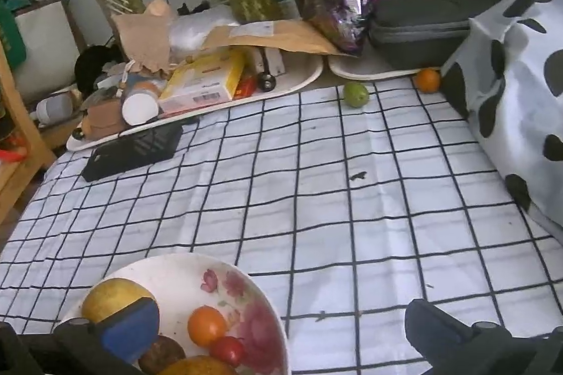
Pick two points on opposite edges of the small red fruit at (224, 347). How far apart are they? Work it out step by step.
Real size ~ 2.1 cm
Opposite edges: (213, 342), (243, 357)
Apparent size = sqrt((243 - 213)**2 + (357 - 342)**2) = 34 px
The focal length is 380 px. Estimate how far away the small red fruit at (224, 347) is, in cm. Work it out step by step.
Depth = focal length * real size / apparent size = 380 * 2.1 / 34 = 23.5 cm
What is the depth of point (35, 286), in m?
0.34
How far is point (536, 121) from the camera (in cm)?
25.7
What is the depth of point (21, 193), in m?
0.78
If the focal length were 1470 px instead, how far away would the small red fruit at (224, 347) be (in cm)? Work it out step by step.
Depth = focal length * real size / apparent size = 1470 * 2.1 / 34 = 90.8 cm
